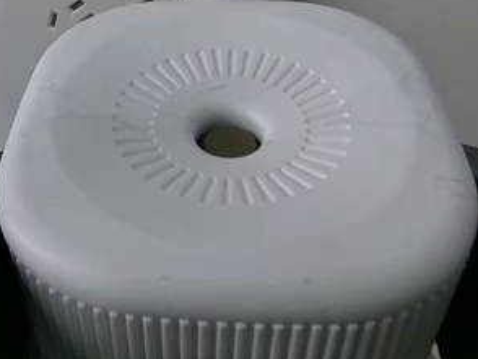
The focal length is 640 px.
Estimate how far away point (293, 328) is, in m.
0.062
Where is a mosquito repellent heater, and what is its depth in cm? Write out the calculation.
Location: (238, 205)
Edges: (0, 220), (469, 246)
Span in the image = sqrt((469 - 0)^2 + (246 - 220)^2) = 470 px
True span ≈ 4.9 cm
Distance = focal length * true span / span in the image = 640 * 4.9 / 470 = 6.7 cm
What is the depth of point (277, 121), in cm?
8.2
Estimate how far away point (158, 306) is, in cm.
6.2
